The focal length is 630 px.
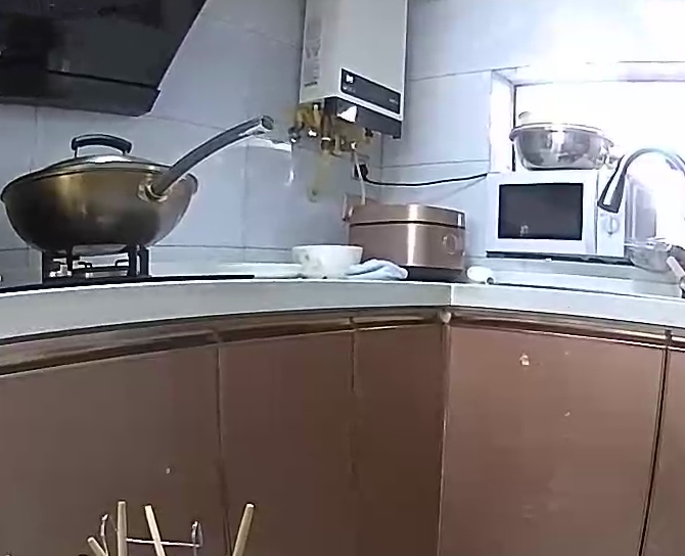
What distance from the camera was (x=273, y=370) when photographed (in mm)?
879

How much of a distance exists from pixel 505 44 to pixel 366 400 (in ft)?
4.25

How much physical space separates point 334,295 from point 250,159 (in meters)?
0.77

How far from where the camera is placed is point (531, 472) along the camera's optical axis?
3.759ft

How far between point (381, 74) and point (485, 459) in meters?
1.16

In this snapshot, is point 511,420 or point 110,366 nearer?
point 110,366

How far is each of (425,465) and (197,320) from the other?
65.2cm

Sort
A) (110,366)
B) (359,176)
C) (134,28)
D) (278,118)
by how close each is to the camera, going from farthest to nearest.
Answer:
(359,176)
(278,118)
(134,28)
(110,366)

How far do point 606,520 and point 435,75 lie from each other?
1443 millimetres

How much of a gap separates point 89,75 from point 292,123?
0.69m

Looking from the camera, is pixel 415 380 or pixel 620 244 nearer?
pixel 415 380

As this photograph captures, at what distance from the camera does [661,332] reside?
3.313 ft

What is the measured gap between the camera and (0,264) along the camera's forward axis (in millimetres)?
1099

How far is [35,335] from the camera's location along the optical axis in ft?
1.95

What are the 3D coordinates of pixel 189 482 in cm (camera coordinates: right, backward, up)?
(-19.8, -75.0, -24.9)

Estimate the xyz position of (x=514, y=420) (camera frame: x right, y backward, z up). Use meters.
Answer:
(0.336, -1.173, -0.272)

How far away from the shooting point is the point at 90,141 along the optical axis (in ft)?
3.19

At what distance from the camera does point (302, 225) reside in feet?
5.80

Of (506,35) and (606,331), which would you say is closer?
(606,331)

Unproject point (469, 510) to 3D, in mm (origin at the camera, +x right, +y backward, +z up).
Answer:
(264, -1222, -479)

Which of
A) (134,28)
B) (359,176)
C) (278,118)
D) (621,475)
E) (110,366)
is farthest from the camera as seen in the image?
(359,176)

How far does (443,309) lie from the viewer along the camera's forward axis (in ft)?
4.14

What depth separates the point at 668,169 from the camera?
1480mm
